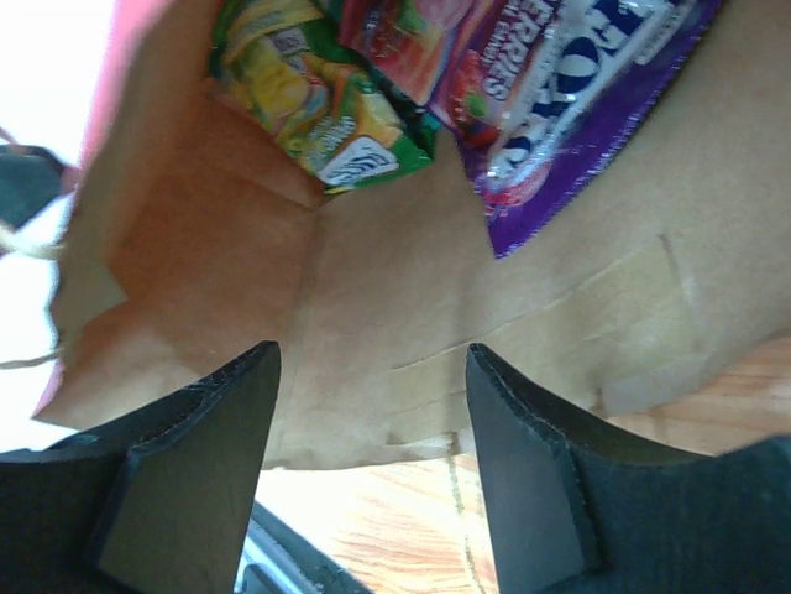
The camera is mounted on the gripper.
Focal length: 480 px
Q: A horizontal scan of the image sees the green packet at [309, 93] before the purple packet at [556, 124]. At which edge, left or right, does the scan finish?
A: Right.
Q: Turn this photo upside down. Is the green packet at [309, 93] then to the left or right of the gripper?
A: Right.
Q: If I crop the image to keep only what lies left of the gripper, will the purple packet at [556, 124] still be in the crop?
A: No.
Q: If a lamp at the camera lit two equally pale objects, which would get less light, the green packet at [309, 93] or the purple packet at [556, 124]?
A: The green packet.
